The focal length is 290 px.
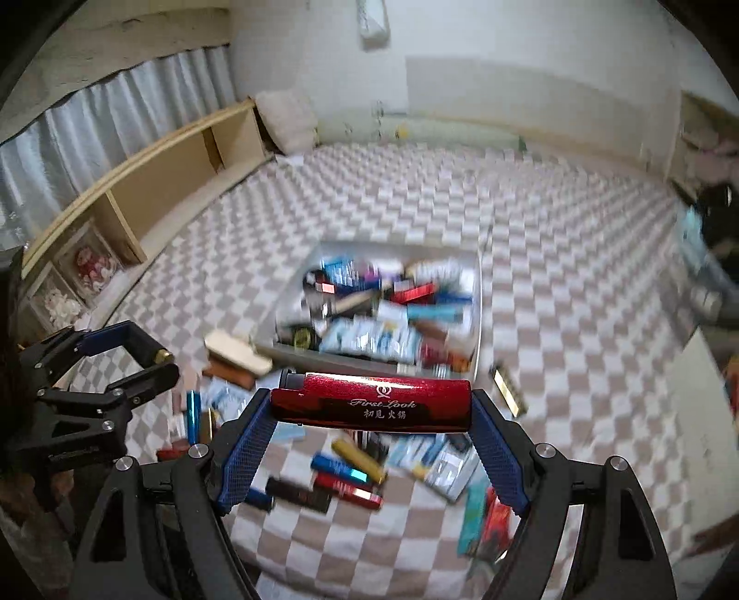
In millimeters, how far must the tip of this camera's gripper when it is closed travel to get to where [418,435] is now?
219

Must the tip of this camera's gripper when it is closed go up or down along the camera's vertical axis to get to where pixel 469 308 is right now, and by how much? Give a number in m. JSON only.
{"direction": "up", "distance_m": 0.051}

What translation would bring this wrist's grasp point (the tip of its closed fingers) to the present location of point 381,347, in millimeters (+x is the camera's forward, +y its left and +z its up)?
(228, -11, -1)

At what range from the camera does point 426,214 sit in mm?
645

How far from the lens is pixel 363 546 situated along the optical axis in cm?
23.2

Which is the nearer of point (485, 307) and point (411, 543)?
point (411, 543)

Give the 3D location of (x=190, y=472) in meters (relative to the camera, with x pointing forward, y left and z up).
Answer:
(0.057, 0.049, -0.042)

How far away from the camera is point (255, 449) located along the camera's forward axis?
8.3 cm

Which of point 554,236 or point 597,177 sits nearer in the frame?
point 554,236

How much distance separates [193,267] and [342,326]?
0.459 metres

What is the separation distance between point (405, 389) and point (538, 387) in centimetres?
32.1

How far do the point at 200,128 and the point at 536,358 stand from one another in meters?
1.085

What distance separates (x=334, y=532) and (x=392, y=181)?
851mm

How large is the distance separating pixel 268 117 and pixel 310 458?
1171 mm

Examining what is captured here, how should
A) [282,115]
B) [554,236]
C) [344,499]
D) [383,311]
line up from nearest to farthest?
1. [344,499]
2. [383,311]
3. [554,236]
4. [282,115]

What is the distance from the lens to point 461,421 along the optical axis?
100 mm

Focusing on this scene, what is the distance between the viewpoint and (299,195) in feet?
2.576

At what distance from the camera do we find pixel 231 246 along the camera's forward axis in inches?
25.30

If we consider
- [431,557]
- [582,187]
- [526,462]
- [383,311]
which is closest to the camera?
[526,462]

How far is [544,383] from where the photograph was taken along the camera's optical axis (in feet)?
1.101

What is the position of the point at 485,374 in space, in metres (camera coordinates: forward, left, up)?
(0.362, -0.155, -0.078)

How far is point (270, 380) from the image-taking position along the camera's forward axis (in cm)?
38.2

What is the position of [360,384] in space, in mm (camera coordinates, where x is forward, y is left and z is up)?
(106, 5, -26)

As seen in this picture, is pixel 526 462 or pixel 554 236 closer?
pixel 526 462

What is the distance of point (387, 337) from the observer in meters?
0.371

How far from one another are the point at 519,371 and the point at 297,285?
0.396m

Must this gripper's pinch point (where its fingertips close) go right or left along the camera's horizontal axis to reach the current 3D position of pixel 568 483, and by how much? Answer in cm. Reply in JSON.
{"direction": "right", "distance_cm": 5.0}
